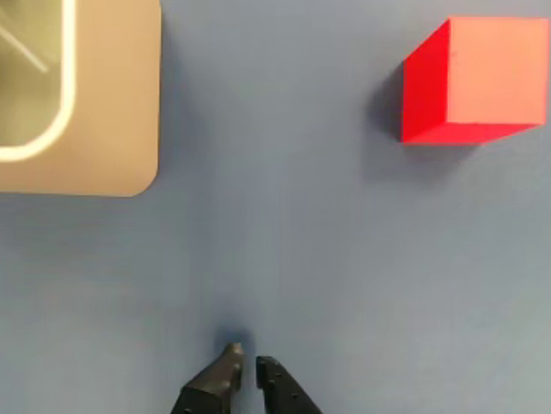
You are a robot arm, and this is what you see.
Let me check the distance from point (x=163, y=17) to point (x=345, y=73). (Unit: meters)
=> 0.070
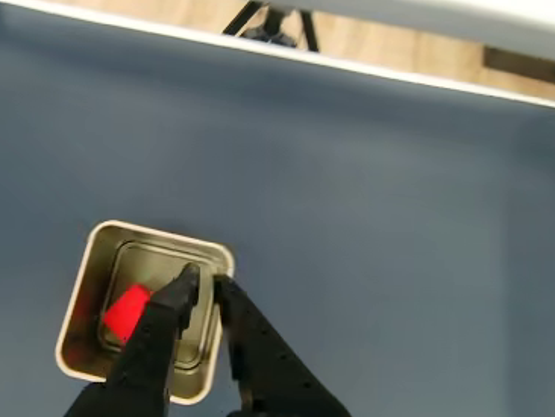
Let me check the distance from point (x=510, y=249) to point (x=472, y=360). (Unit: meters)
=> 0.082
